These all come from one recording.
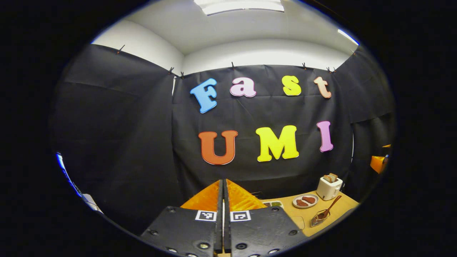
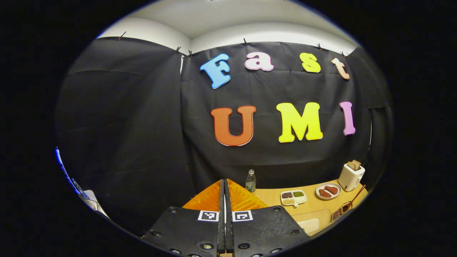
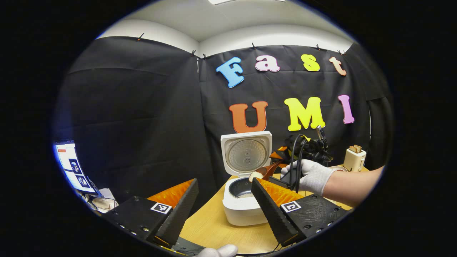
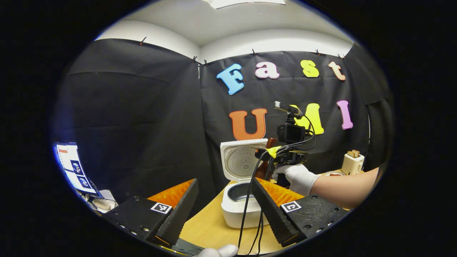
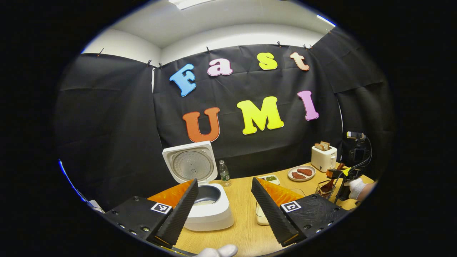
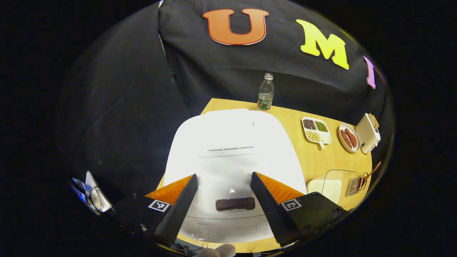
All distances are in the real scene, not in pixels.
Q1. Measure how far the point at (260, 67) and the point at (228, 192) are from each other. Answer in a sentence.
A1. That's roughly 55.1 cm.

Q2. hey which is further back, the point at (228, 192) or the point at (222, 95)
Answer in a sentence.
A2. That would be the point at (222, 95).

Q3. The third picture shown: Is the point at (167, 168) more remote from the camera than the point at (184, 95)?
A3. No

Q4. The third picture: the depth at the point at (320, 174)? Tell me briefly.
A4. Looks like 15.0 cm.

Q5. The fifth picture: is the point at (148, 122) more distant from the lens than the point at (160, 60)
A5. No

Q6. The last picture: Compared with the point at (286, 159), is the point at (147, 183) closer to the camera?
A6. No

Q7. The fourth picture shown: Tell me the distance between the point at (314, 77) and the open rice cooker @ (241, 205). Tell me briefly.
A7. About 117.5 cm, straight-line.

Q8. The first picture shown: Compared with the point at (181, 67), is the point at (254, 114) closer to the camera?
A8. Yes

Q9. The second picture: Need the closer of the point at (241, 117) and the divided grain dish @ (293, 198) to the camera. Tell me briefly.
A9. Going with the divided grain dish @ (293, 198).

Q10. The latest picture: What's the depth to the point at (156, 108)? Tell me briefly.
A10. Somewhere near 53.9 cm.

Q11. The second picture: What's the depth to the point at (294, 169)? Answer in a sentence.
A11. The point at (294, 169) sits about 64.9 cm away.

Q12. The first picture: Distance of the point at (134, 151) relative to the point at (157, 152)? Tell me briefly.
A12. 19.3 cm

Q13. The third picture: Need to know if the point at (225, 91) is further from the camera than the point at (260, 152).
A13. Yes

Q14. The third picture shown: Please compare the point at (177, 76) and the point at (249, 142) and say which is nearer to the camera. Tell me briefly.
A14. Should be the point at (249, 142).

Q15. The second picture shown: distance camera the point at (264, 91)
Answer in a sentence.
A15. That's 70.1 cm.

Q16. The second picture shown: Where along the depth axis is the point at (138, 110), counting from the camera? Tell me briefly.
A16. Depth: 52.3 cm.

